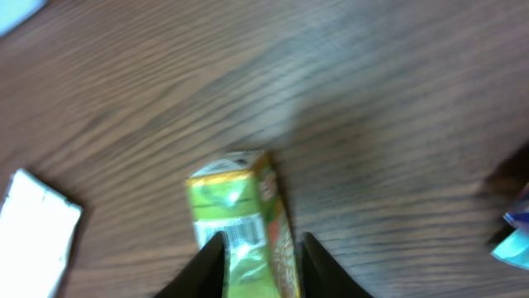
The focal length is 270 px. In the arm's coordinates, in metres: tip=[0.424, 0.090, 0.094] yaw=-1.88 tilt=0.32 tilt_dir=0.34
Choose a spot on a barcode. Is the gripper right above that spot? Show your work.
Barcode: at (243, 228)
Going straight down, the gripper lands at: (290, 174)
Offset right in the image ≈ -0.017 m
Offset up in the image ≈ -0.012 m
Image right, in the arm's axes = (cos(yaw), sin(yaw)) = (cos(-1.88), sin(-1.88)) = (-0.304, -0.953)
Image up, in the arm's axes = (-sin(yaw), cos(yaw)) = (0.953, -0.304)
Move = offset right * image right + offset up * image up = -0.017 * (-0.304, -0.953) + (-0.012) * (0.953, -0.304) = (-0.006, 0.020) m
Target = tip + move = (0.424, 0.090) + (-0.006, 0.020) = (0.418, 0.110) m
Distance to move = sqrt((-0.006)^2 + 0.020^2) = 0.021 m
Lined up (within 0.02 m)? 0.021 >= 0.02, so no
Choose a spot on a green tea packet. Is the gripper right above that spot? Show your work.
Green tea packet: at (235, 203)
Going straight down, the gripper lands at: (290, 174)
Offset right in the image ≈ -0.020 m
Offset up in the image ≈ 0.001 m
Image right, in the arm's axes = (cos(yaw), sin(yaw)) = (cos(-1.88), sin(-1.88)) = (-0.304, -0.953)
Image up, in the arm's axes = (-sin(yaw), cos(yaw)) = (0.953, -0.304)
Move = offset right * image right + offset up * image up = -0.020 * (-0.304, -0.953) + 0.001 * (0.953, -0.304) = (0.007, 0.019) m
Target = tip + move = (0.424, 0.090) + (0.007, 0.019) = (0.431, 0.109) m
Distance to move = sqrt(0.007^2 + 0.019^2) = 0.02025 m
Lined up (within 0.02 m)? 0.02025 >= 0.02, so no
